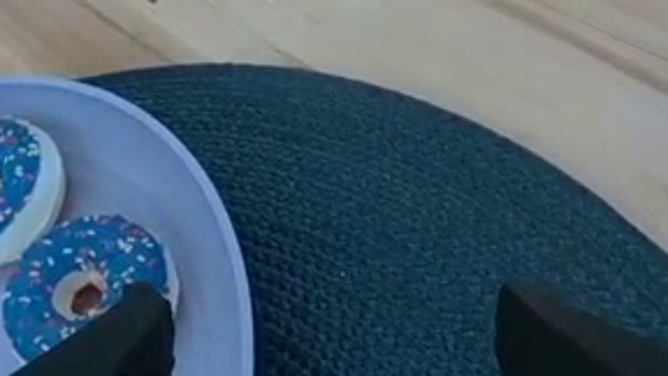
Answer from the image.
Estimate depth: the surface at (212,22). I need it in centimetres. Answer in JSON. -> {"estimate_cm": 26.4}
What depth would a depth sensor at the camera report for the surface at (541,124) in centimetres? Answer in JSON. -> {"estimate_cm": 21.9}
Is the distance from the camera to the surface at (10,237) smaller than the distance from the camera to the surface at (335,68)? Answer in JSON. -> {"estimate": true}
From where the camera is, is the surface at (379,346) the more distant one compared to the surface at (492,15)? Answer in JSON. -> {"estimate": false}
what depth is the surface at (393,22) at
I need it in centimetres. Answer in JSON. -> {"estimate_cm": 24.8}
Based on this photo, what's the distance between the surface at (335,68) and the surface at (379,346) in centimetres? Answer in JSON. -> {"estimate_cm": 9.3}
